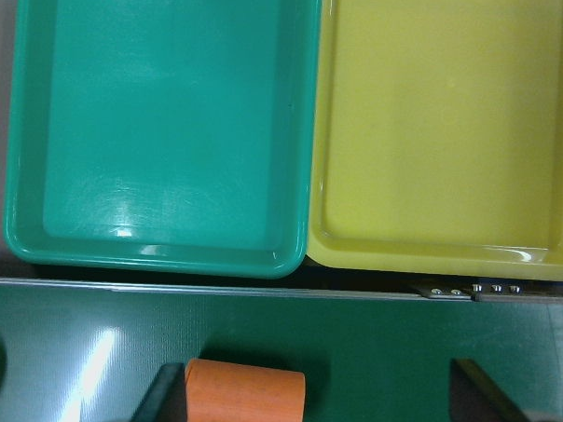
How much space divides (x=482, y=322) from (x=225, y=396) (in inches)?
7.51

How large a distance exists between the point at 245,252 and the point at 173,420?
0.800 ft

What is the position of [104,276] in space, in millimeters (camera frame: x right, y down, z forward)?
(-152, 56, 374)

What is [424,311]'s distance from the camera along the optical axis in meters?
0.315

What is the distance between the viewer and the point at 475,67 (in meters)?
0.381

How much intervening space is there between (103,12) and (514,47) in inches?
14.19

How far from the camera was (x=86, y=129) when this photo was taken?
1.240 feet

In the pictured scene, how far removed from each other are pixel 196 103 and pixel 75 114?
0.106 m

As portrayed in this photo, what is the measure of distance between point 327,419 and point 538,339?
0.543ft

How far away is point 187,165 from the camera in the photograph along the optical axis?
37.8 centimetres

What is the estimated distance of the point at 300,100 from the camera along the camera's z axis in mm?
355

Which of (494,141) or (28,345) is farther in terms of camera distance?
(494,141)

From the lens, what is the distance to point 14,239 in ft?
1.168

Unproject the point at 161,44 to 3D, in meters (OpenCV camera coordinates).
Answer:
(-0.104, -0.145, 0.377)

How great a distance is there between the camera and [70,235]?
0.378 m

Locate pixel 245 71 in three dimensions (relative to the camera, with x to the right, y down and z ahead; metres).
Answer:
(-0.031, -0.121, 0.376)

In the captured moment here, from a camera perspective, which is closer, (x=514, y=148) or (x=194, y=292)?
(x=194, y=292)

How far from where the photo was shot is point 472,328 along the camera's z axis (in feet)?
1.035

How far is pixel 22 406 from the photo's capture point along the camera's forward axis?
314mm

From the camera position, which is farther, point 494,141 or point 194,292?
point 494,141

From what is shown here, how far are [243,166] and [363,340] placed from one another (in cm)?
17.3
